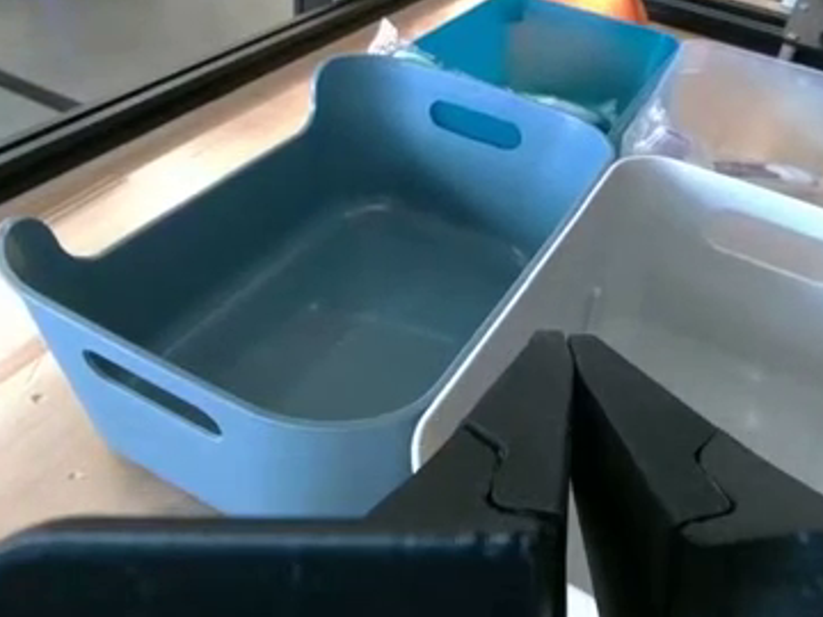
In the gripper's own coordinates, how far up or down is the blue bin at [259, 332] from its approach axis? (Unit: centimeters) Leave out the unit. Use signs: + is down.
7.9
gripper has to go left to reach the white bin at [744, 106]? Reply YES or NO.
NO
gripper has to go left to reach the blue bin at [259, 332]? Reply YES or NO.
YES
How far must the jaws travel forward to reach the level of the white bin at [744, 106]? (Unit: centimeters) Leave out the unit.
39.4
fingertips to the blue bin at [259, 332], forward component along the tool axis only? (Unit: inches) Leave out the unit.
6.9
